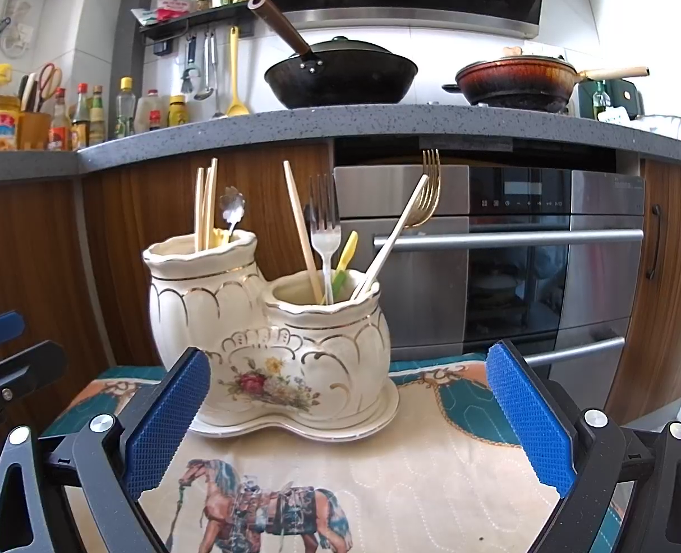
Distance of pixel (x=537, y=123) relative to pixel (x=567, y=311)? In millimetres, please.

334

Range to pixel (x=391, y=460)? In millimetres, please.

218

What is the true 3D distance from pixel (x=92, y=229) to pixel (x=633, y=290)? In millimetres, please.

1047

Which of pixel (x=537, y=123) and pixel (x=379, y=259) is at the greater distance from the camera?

pixel (x=537, y=123)

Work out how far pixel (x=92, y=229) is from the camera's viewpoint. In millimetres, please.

512

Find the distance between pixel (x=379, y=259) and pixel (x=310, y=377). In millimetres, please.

92

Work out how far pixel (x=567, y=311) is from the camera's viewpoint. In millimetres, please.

525

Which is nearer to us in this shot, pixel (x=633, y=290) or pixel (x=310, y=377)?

pixel (x=310, y=377)

